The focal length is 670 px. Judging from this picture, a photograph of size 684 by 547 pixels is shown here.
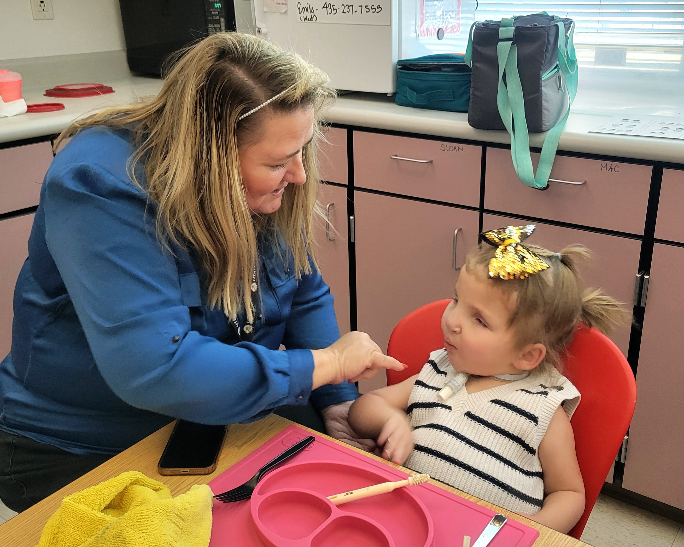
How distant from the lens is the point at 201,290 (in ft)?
3.36

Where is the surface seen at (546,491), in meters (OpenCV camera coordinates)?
(0.32, 0.34, 1.05)

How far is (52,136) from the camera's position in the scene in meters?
1.97

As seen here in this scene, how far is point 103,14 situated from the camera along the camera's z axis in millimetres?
2747

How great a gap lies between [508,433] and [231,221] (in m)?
0.54

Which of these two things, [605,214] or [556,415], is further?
[605,214]

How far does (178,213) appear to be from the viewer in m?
0.97

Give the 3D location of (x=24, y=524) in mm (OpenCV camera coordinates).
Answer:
(-363, 288, 775)

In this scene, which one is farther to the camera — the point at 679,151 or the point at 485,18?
the point at 485,18

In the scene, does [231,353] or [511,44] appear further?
[511,44]

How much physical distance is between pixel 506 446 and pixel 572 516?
13cm

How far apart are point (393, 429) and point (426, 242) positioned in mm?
1016

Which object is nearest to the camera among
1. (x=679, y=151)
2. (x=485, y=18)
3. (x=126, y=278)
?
(x=126, y=278)

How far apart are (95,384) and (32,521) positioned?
32cm

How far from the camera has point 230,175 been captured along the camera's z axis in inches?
39.7

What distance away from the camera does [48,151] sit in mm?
1957

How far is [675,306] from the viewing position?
5.31 ft

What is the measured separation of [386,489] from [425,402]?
1.24ft

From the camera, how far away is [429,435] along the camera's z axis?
111cm

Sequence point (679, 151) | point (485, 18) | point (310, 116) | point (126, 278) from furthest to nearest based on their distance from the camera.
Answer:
1. point (485, 18)
2. point (679, 151)
3. point (310, 116)
4. point (126, 278)

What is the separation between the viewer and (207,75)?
985mm

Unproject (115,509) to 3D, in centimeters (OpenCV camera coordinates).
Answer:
(-25, 26, 73)

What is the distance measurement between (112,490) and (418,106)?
1.55 metres
